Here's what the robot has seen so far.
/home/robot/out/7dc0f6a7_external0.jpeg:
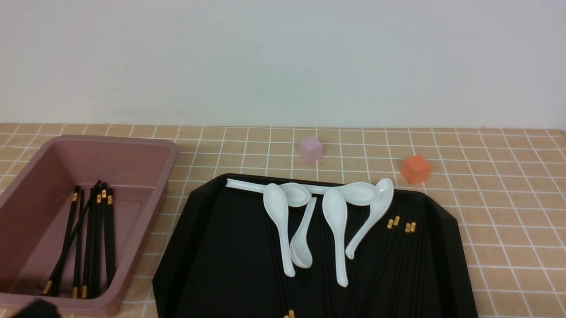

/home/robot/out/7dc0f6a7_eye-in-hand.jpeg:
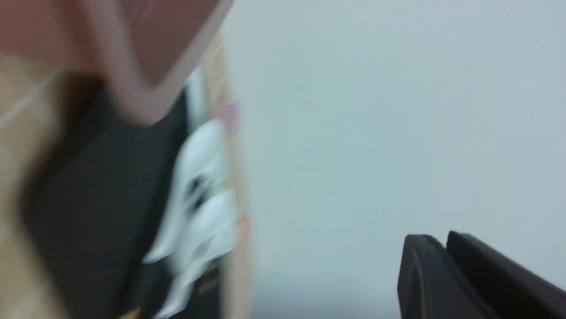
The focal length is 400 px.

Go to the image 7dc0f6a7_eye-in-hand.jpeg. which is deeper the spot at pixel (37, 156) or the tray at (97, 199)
My answer is the tray at (97, 199).
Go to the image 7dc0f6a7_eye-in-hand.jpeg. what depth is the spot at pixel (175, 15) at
It's roughly 0.333 meters from the lens.
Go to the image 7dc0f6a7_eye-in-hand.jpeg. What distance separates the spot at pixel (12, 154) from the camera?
The spot at pixel (12, 154) sits about 0.232 meters away.
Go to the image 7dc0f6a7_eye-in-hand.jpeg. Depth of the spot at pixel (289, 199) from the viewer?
0.736 meters or so.
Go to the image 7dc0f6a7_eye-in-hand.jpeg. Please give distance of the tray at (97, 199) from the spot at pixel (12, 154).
Around 0.096 meters, point to point.
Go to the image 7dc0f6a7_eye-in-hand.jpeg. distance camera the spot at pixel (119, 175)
Depth: 0.354 meters.
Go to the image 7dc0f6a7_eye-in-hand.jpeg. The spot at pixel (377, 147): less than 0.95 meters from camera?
yes
